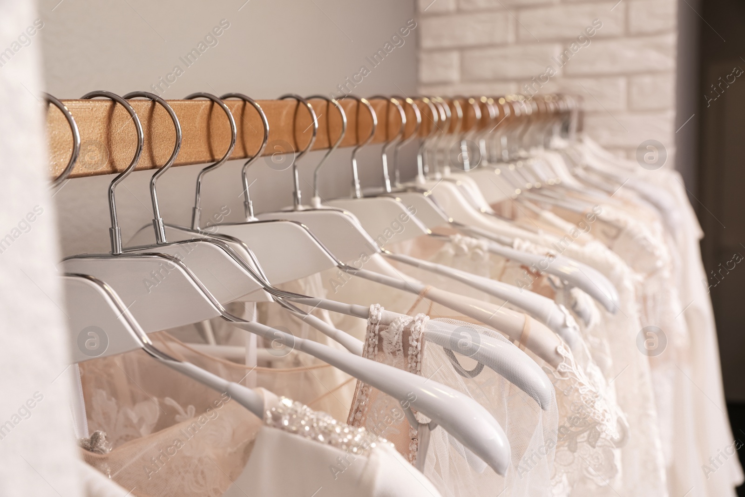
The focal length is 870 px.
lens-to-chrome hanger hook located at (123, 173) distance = 581mm
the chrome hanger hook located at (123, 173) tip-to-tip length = 108mm
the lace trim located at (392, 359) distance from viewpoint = 600mm
